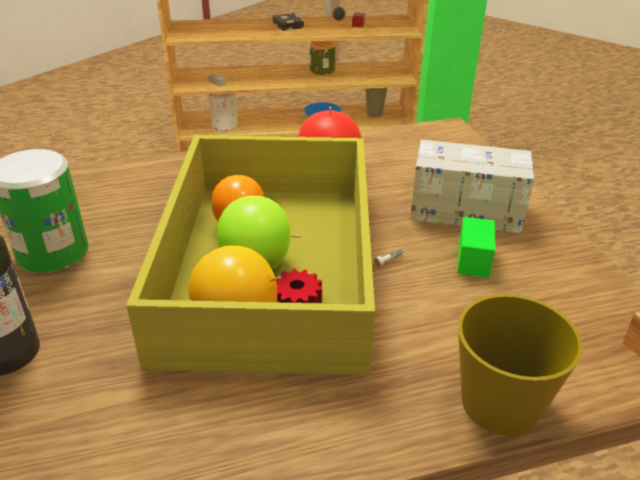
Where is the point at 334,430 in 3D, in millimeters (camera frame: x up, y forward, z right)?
(-152, 509, 12)

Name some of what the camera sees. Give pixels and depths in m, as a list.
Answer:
- block (476,247): 0.646 m
- gear (299,287): 0.630 m

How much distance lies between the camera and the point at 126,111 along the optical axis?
2.661 m

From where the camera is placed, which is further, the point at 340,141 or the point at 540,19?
the point at 540,19

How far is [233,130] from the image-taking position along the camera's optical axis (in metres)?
2.154

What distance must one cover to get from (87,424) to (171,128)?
7.051 feet

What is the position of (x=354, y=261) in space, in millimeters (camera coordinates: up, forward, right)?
(-23, 680, 37)

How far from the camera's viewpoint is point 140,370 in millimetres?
558

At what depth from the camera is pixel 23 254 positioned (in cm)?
64.6

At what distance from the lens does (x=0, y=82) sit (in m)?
2.853

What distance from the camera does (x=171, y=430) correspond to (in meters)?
0.508

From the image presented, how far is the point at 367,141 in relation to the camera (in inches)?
35.79

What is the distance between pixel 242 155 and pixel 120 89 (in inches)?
90.53

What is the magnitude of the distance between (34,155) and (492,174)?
1.564 feet

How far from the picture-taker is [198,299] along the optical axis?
0.546 metres

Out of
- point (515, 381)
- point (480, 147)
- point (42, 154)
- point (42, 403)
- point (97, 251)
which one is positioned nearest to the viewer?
point (515, 381)

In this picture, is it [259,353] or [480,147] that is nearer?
[259,353]

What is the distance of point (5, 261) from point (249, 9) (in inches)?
141.41
